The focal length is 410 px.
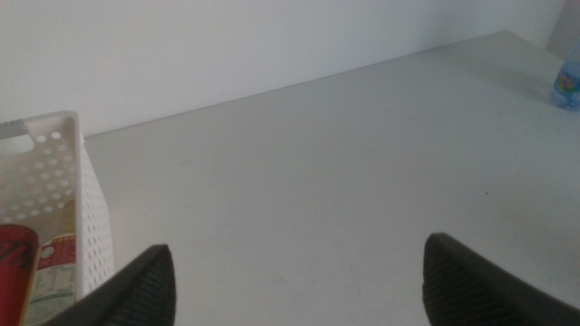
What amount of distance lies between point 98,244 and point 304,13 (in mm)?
447

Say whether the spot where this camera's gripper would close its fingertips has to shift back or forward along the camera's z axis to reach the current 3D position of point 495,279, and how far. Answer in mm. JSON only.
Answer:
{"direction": "back", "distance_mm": 31}

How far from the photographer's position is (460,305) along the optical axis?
3.85 inches

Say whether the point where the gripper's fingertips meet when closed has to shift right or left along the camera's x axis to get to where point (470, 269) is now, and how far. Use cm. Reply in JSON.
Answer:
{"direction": "right", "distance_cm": 3.7}

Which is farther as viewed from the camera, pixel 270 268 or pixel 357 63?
pixel 357 63

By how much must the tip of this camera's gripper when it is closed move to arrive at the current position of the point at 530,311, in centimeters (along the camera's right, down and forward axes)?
(4.0, -0.4, -4.3)

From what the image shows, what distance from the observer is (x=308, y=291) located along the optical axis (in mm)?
426

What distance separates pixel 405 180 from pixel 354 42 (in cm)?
29.4

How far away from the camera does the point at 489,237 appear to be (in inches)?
18.21

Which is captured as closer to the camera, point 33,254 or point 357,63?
point 33,254

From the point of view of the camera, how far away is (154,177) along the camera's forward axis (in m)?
0.557

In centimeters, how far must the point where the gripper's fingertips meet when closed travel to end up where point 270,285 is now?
32.9

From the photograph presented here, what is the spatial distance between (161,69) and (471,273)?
581 millimetres

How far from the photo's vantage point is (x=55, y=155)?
0.451 m

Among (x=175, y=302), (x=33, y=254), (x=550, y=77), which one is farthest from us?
(x=550, y=77)

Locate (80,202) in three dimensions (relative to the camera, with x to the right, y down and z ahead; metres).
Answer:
(-0.170, 0.032, 0.335)

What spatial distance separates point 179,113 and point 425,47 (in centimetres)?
47.0

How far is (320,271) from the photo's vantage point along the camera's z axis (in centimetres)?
44.2

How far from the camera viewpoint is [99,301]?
3.36 inches

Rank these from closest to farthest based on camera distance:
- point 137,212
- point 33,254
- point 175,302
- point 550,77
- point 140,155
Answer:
point 175,302
point 33,254
point 137,212
point 140,155
point 550,77

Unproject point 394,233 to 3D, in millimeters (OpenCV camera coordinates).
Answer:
(121, 81, 473)

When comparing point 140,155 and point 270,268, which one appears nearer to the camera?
point 270,268

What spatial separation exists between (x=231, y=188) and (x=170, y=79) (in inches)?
8.15

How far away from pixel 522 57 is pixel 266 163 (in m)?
0.507

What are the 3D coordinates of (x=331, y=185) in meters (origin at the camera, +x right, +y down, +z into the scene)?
(0.054, 0.029, 0.530)

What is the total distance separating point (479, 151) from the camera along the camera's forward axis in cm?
56.2

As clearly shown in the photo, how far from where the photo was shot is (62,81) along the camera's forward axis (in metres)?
0.558
